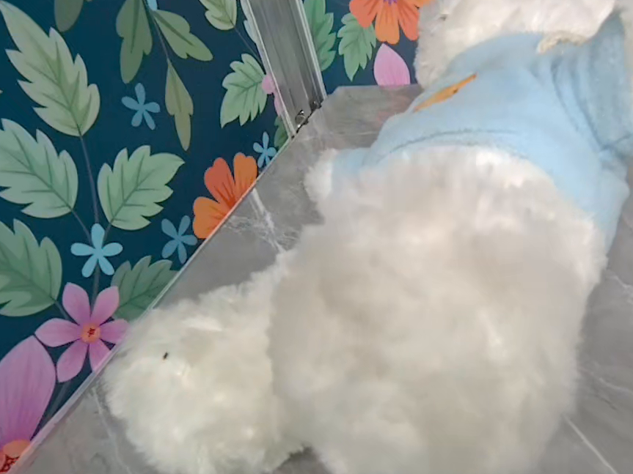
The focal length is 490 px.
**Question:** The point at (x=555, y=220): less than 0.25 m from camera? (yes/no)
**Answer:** Yes.

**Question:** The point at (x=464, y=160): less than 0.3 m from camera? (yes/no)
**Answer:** Yes.

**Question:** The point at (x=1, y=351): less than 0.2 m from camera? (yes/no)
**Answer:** No.

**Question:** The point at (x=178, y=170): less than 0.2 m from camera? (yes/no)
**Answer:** No.

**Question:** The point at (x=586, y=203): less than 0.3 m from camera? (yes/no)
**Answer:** Yes.

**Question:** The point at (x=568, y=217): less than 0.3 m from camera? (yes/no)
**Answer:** Yes.

